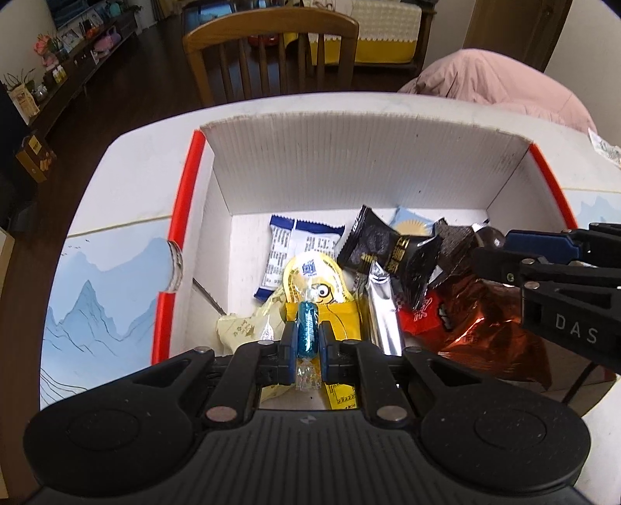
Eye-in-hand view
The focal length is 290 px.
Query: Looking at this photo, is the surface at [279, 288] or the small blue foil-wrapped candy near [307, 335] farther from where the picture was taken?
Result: The surface at [279, 288] sits farther back.
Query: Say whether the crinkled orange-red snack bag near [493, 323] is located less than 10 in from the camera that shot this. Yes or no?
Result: Yes.
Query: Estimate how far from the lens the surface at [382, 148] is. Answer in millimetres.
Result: The depth is 207 mm.
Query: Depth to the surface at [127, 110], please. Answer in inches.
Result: It's 63 in away.
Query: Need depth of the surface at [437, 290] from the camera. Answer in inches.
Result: Around 8 in.
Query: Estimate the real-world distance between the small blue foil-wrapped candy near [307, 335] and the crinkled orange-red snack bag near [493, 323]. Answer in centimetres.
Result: The distance is about 10 cm.
